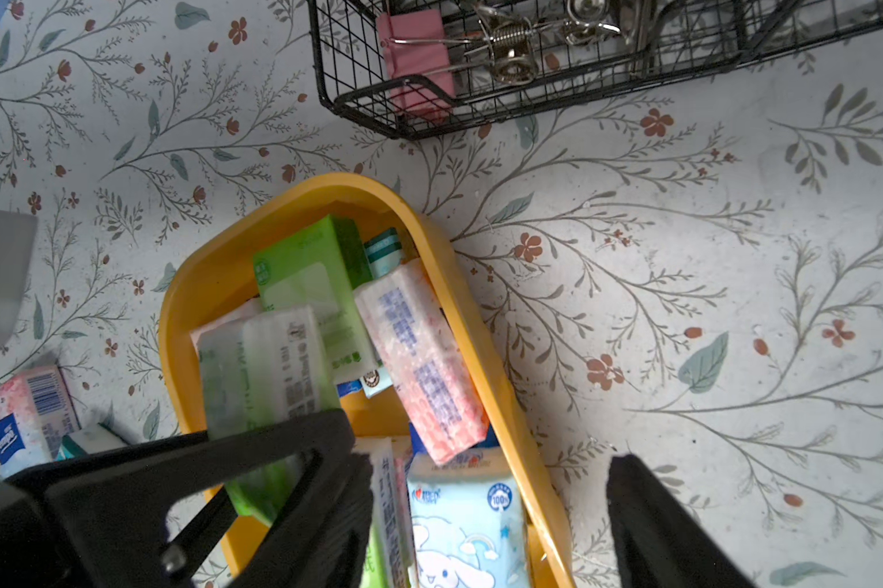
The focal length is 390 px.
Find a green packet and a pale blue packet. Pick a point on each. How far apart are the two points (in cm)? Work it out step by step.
Green packet: at (313, 268), depth ~ 19.2 cm
Pale blue packet: at (467, 503), depth ~ 17.3 cm
Difference across the image ~ 12.4 cm
Depth difference = 19.2 - 17.3 = 1.9 cm
Total distance = sqrt(difference across the image**2 + depth difference**2) = sqrt(12.4**2 + 1.9**2) = 12.5 cm
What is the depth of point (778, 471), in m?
0.198
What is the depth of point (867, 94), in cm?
18.5
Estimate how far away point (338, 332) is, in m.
0.188
